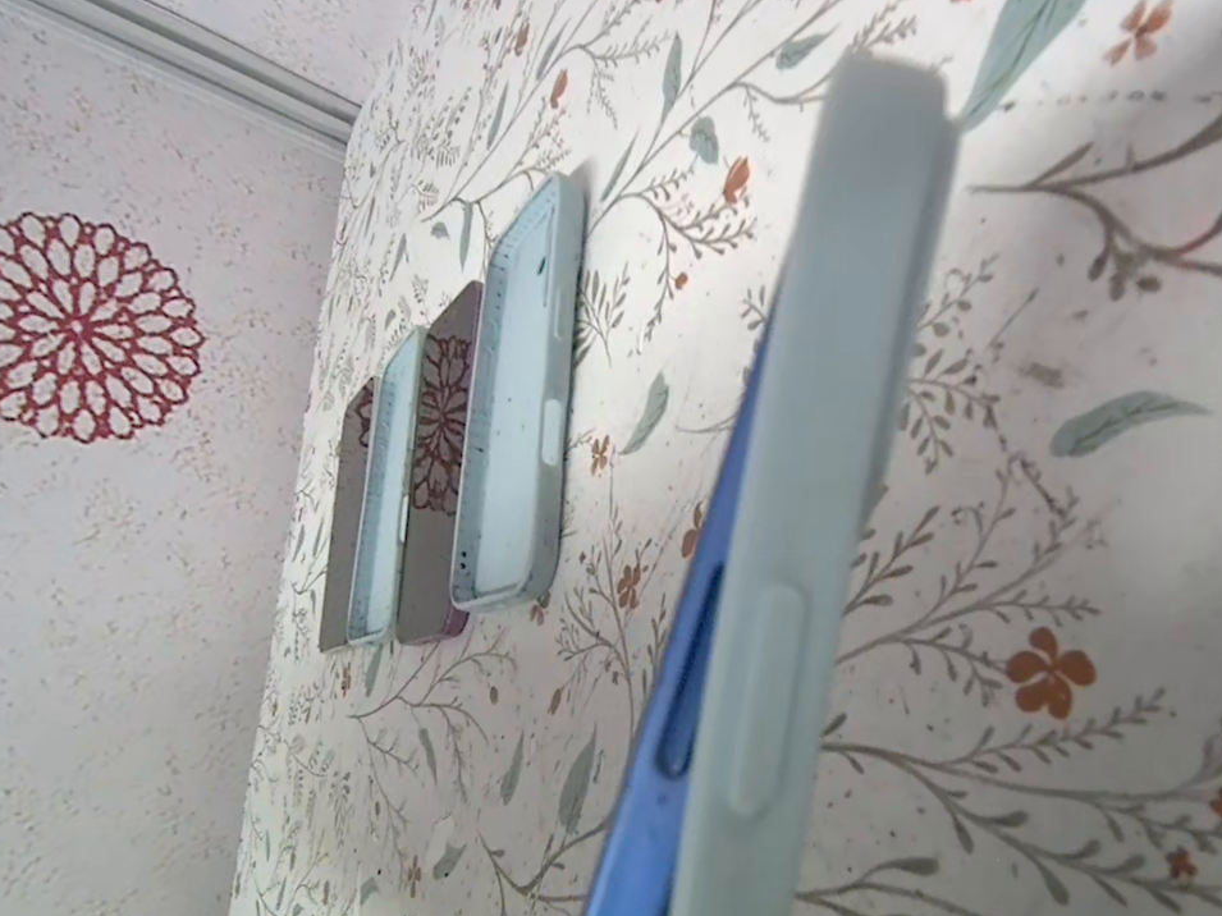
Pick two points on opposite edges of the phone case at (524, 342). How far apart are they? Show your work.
Actual size ≈ 15.4 cm
Edge pixels: (501, 605), (538, 189)
Apparent size = √((538 - 501)² + (605 - 189)²) = 418 px
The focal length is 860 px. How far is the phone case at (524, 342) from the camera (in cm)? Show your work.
Distance = focal length × actual size / apparent size = 860 × 15.4 / 418 = 31.7 cm
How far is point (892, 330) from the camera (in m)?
0.074
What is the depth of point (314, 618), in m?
0.569
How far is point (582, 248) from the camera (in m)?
0.316
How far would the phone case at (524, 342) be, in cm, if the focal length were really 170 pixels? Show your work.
Distance = focal length × actual size / apparent size = 170 × 15.4 / 418 = 6.3 cm
